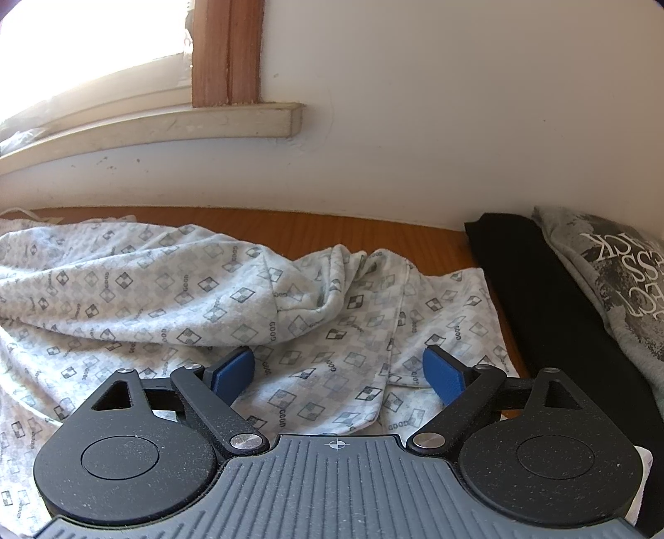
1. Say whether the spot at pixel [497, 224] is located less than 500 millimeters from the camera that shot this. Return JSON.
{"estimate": true}
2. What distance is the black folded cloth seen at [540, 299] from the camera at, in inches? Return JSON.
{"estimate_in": 7.8}
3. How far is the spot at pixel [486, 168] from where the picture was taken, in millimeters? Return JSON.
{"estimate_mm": 277}
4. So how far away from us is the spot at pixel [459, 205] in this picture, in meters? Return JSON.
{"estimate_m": 0.301}
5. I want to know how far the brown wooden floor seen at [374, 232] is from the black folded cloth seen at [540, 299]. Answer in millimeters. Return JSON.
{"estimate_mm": 165}
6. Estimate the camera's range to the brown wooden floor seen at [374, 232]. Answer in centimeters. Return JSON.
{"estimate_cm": 30.0}
